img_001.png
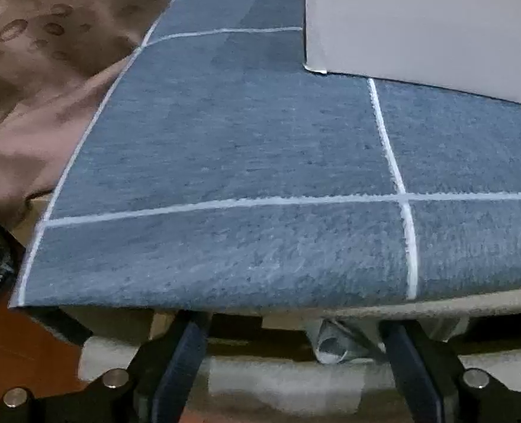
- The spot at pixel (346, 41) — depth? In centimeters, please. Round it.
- 14 cm.
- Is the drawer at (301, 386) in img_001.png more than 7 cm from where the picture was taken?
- Yes.
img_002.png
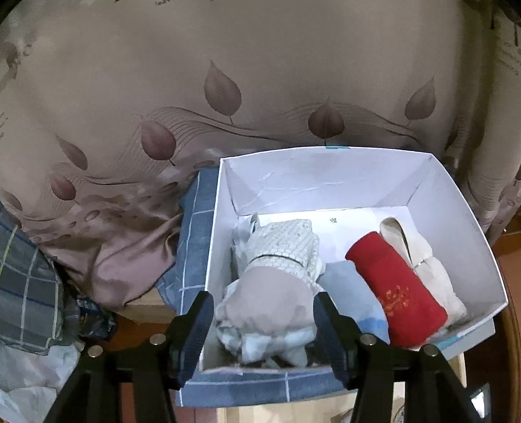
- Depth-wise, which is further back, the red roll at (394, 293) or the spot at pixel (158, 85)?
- The spot at pixel (158, 85).
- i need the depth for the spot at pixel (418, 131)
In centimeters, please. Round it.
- 30 cm.
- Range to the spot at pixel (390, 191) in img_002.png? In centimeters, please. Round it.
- 31 cm.
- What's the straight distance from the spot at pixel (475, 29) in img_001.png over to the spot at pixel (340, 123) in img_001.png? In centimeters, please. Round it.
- 7 cm.
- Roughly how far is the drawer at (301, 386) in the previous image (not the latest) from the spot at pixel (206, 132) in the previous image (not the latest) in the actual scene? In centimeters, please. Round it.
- 10 cm.
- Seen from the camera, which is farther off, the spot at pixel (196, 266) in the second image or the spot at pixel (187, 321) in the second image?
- The spot at pixel (196, 266) in the second image.
